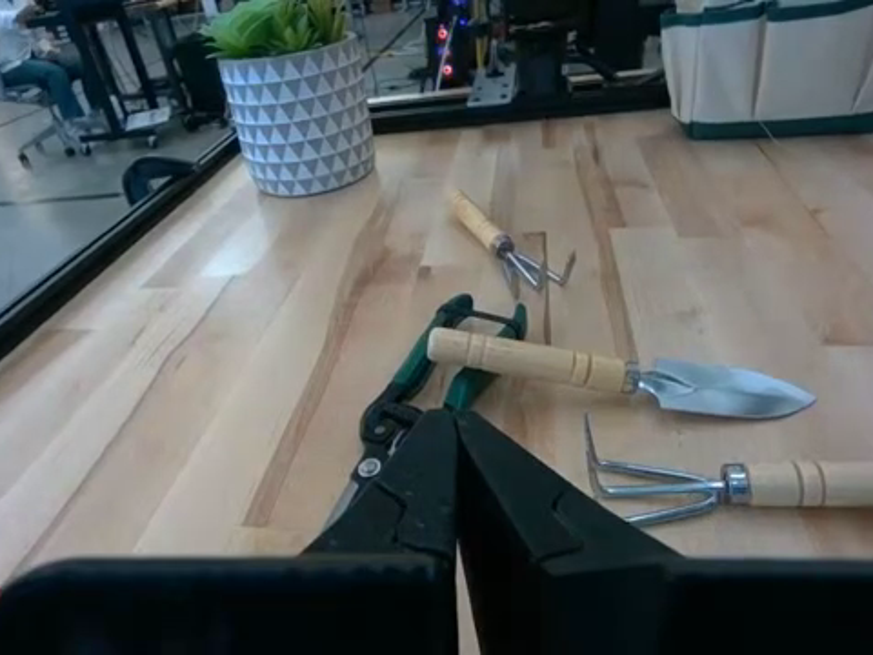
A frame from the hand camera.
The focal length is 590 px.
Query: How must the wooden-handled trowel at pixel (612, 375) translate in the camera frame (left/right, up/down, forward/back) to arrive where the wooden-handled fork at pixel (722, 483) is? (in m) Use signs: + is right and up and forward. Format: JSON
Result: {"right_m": 0.028, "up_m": -0.039, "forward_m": -0.043}
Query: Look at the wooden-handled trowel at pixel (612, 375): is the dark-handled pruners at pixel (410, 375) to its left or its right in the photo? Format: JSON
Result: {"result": "left"}
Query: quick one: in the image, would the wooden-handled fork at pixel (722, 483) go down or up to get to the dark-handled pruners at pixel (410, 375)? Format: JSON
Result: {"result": "up"}
